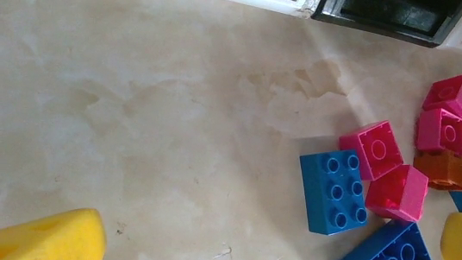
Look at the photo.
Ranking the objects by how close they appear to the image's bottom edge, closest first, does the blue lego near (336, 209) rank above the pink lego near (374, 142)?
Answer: yes
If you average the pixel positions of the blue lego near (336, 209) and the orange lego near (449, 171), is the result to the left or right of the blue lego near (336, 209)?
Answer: right
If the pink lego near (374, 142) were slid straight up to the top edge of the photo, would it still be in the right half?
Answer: yes
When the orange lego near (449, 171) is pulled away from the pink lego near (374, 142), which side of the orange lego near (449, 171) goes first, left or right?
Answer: right
